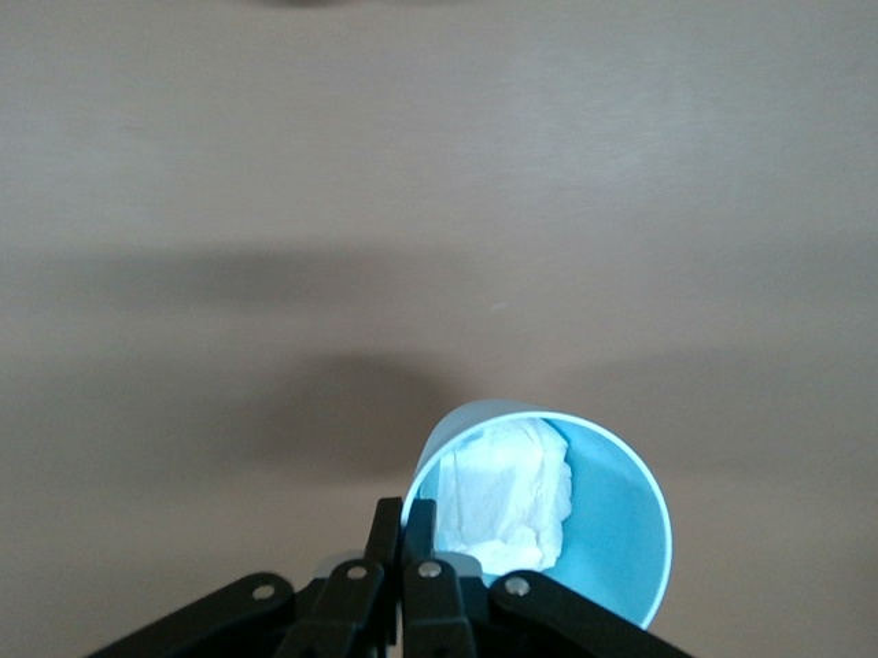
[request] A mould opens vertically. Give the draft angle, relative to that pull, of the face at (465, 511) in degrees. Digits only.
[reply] 63
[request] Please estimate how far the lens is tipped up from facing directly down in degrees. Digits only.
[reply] 14
